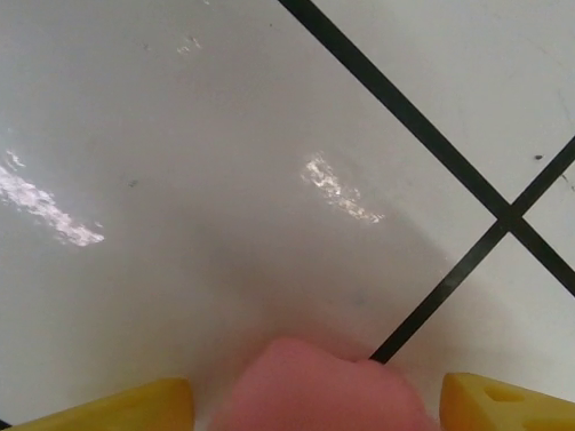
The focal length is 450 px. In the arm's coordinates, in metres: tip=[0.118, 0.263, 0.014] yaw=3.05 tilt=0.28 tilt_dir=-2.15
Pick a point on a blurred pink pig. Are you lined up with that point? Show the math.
Blurred pink pig: pixel (322, 429)
Going straight down, the gripper lands at: (314, 400)
Gap right in the picture ≈ 0.000 m
Gap up in the picture ≈ 0.000 m
Picture right, in the arm's axes = (cos(yaw), sin(yaw)) = (cos(3.05), sin(3.05)) = (-0.996, 0.091)
Picture up, in the arm's axes = (-sin(yaw), cos(yaw)) = (-0.091, -0.996)
Move = gap right × picture right + gap up × picture up = 0.000 × (-0.996, 0.091) + 0.000 × (-0.091, -0.996) = (0.000, 0.000) m
New position = tip + move = (0.118, 0.263) + (0.000, 0.000) = (0.118, 0.263) m
Distance to move = √(0.000² + 0.000²) = 0.000 m
Lined up (within 0.02 m)? 0.000 < 0.02, so yes
